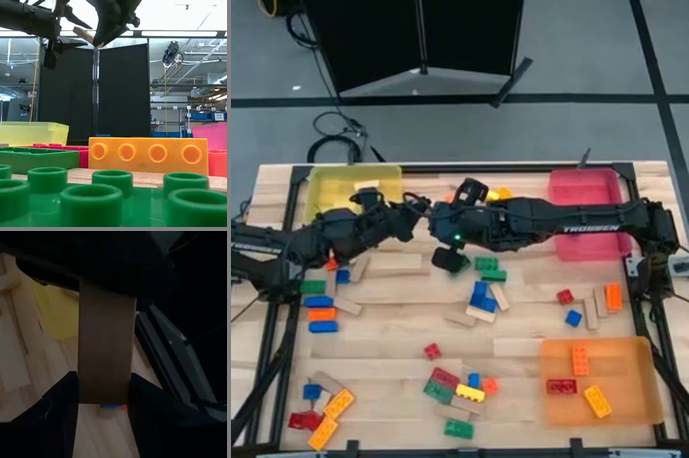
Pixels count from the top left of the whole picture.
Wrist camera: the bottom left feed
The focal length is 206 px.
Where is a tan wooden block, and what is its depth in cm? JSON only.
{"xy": [105, 348], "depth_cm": 9.5}
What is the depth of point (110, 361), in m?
0.096
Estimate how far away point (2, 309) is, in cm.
37.4
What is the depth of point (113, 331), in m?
0.094
